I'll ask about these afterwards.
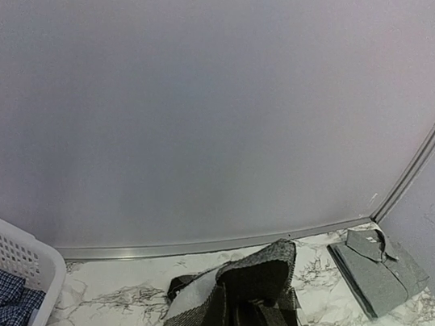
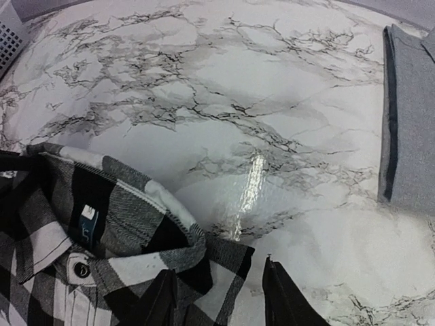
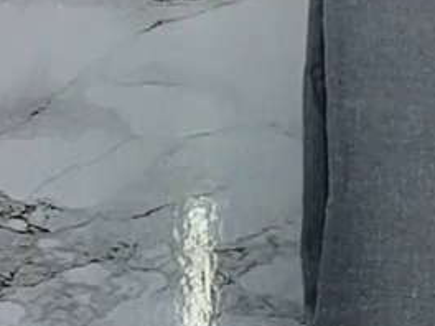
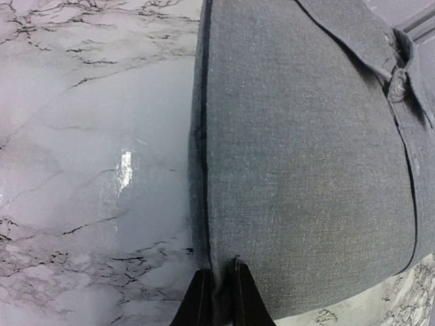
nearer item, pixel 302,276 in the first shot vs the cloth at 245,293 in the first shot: cloth at 245,293 in the first shot
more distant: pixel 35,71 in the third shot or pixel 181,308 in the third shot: pixel 35,71 in the third shot
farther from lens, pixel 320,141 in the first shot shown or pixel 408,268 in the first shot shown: pixel 408,268 in the first shot shown
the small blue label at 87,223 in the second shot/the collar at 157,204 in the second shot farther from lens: small blue label
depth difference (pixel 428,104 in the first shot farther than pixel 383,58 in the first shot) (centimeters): 13.8
